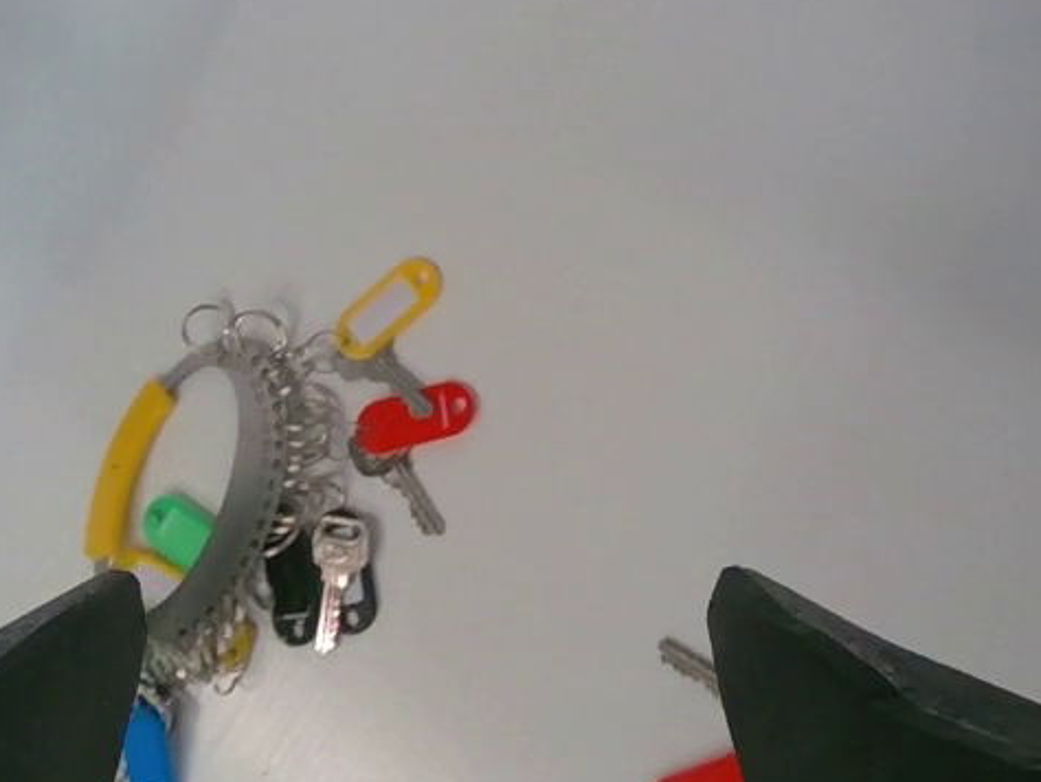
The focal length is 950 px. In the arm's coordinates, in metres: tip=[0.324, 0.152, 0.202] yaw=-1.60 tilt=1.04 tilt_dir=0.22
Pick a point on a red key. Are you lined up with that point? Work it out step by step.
Red key: at (392, 431)
Going straight down, the gripper lands at: (641, 577)
Offset right in the picture ≈ -0.092 m
Offset up in the picture ≈ 0.054 m
Picture right, in the arm's axes = (cos(yaw), sin(yaw)) = (cos(-1.60), sin(-1.60)) = (-0.029, -1.000)
Picture up, in the arm's axes = (-sin(yaw), cos(yaw)) = (1.000, -0.029)
Move = offset right * picture right + offset up * picture up = -0.092 * (-0.029, -1.000) + 0.054 * (1.000, -0.029) = (0.057, 0.090) m
Target = tip + move = (0.324, 0.152) + (0.057, 0.090) = (0.381, 0.242) m
Length of the move = sqrt(0.057^2 + 0.090^2) = 0.107 m
Lined up (within 0.02 m)? 0.107 >= 0.02, so no
